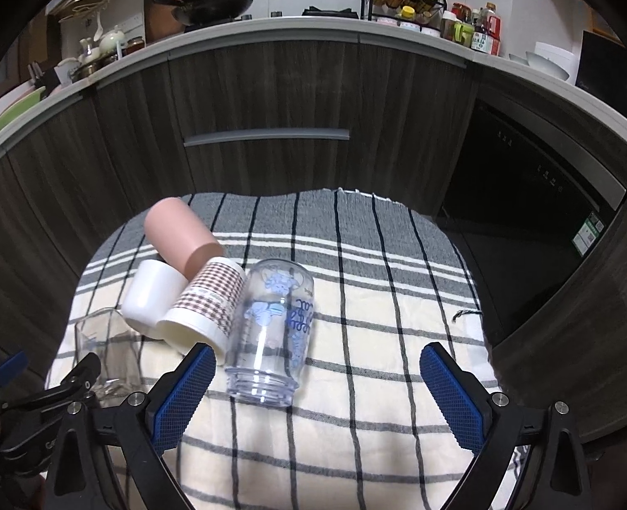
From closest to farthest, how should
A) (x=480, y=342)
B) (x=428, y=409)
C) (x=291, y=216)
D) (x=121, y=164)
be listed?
(x=428, y=409), (x=480, y=342), (x=291, y=216), (x=121, y=164)

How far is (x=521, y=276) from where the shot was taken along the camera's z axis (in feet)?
1.570

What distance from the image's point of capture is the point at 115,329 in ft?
0.770

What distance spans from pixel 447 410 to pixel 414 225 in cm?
33.0

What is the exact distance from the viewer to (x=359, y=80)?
0.642 metres

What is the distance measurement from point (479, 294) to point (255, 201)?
694 mm

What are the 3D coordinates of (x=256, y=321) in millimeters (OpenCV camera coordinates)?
(-43, 50, 186)

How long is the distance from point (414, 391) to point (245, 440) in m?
0.165

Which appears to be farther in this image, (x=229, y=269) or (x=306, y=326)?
(x=229, y=269)

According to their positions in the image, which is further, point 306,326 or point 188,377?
point 306,326

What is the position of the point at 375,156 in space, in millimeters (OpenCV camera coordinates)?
(220, -352, 841)

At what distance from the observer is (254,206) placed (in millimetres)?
391

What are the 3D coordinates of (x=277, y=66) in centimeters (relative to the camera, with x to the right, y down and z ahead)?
(-11.1, -57.4, 60.8)

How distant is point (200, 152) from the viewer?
80.9 cm

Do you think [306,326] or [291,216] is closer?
[306,326]

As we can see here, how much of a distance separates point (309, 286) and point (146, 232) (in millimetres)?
229

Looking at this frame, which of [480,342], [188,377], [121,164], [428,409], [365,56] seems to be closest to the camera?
[188,377]

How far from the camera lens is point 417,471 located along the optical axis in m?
0.149

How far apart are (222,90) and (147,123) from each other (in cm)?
31.6

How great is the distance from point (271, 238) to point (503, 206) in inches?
24.80

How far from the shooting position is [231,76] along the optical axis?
0.621m

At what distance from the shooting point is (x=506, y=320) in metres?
0.520

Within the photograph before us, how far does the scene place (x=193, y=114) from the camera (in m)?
0.700
